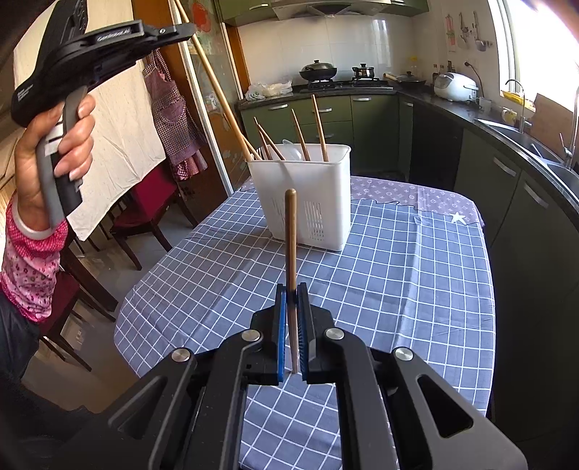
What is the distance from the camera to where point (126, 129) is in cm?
81.3

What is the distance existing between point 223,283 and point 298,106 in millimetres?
1597

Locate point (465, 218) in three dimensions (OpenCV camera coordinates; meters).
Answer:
(0.361, -0.040, 0.345)

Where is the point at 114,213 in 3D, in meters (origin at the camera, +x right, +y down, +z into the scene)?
(-1.922, -0.275, 1.921)

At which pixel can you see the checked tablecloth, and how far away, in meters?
(398, 282), 0.288 meters

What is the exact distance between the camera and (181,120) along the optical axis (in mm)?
1065

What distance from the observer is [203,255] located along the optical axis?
1.346 ft

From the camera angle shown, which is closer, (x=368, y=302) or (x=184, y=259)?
(x=368, y=302)

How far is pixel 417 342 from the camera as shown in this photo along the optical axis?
0.719 feet

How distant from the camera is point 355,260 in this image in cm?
33.6

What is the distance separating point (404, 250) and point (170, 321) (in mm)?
397

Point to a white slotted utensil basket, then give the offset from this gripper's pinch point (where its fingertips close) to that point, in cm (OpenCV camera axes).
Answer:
(311, 202), offset (3.1, -8.6, 17.4)

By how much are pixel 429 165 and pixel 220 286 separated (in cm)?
138.0

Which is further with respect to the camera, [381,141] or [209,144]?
[381,141]

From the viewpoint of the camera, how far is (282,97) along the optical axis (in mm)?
1456

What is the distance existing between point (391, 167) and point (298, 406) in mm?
2015

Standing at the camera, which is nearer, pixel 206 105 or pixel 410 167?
pixel 206 105

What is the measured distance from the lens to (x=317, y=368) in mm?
68

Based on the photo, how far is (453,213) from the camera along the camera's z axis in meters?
0.362
